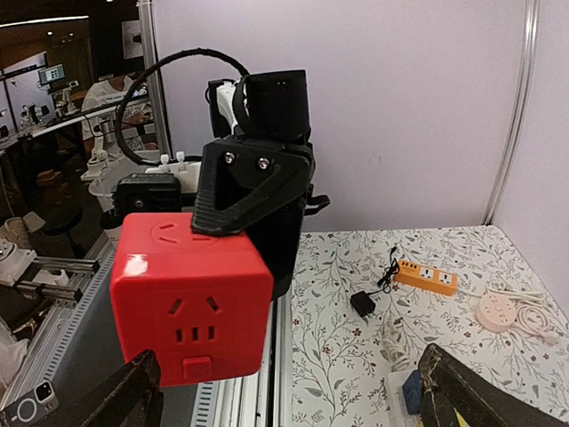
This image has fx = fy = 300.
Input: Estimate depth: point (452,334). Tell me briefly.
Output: Roughly 54.4cm.
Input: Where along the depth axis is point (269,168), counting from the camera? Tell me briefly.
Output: Roughly 17.5cm from the viewpoint.
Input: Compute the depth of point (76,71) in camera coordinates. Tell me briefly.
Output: Roughly 331.2cm.
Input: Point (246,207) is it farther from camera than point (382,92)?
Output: no
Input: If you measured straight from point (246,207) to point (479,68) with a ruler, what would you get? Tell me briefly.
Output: About 84.0cm, straight-line.
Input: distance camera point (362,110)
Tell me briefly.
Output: It's 73.7cm away.
